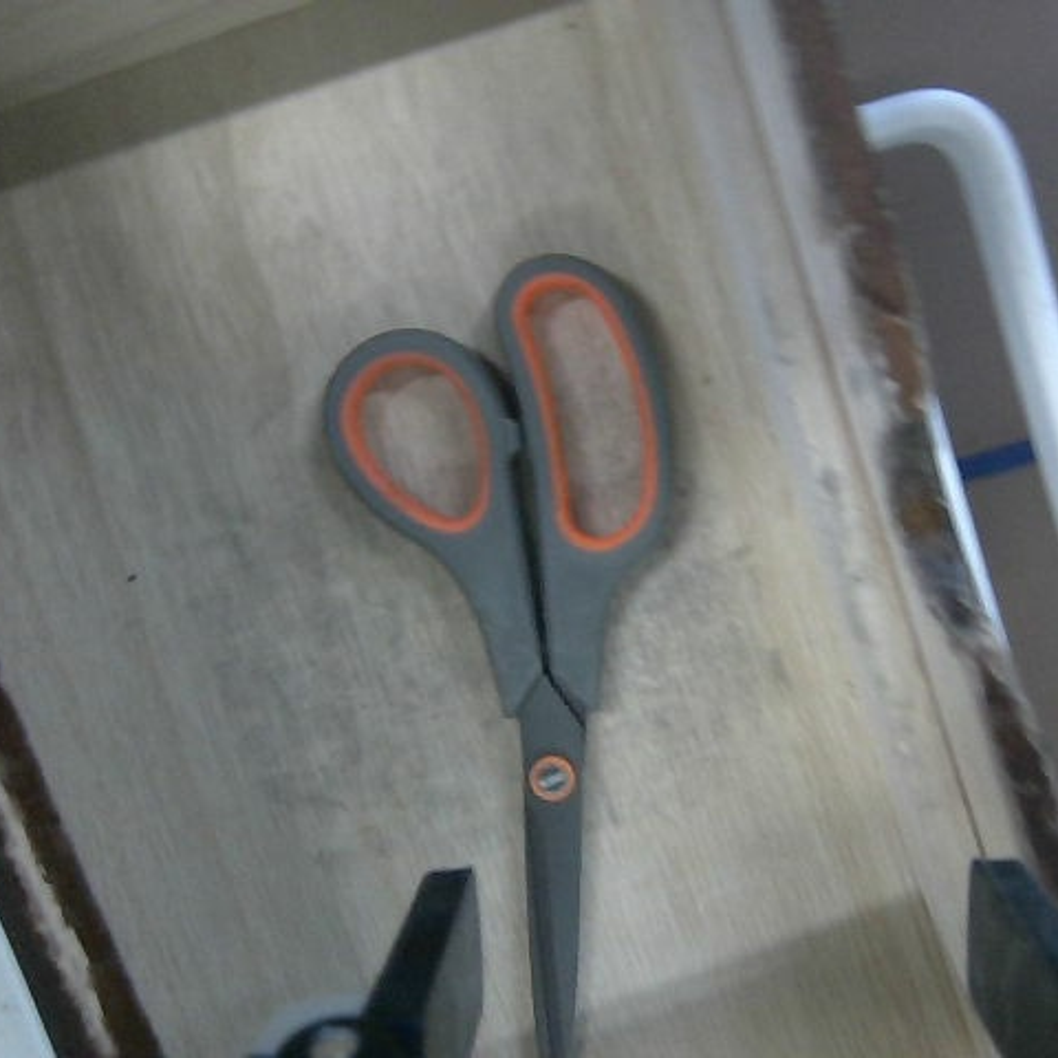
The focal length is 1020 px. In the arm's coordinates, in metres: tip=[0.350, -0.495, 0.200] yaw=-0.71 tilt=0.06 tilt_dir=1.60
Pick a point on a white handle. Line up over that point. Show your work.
White handle: at (959, 126)
Going straight down, the gripper lands at: (712, 751)
Offset right in the picture ≈ 0.049 m
Offset up in the picture ≈ 0.132 m
Picture right, in the arm's axes = (cos(yaw), sin(yaw)) = (cos(-0.71), sin(-0.71)) = (0.758, -0.652)
Picture up, in the arm's axes = (-sin(yaw), cos(yaw)) = (0.652, 0.758)
Move = offset right · picture right + offset up · picture up = 0.049 · (0.758, -0.652) + 0.132 · (0.652, 0.758) = (0.123, 0.068) m
New position = tip + move = (0.350, -0.495) + (0.123, 0.068) = (0.473, -0.427) m
Length of the move = √(0.123² + 0.068²) = 0.141 m
Lined up before moving (within 0.02 m)? 0.141 ≥ 0.02, so no
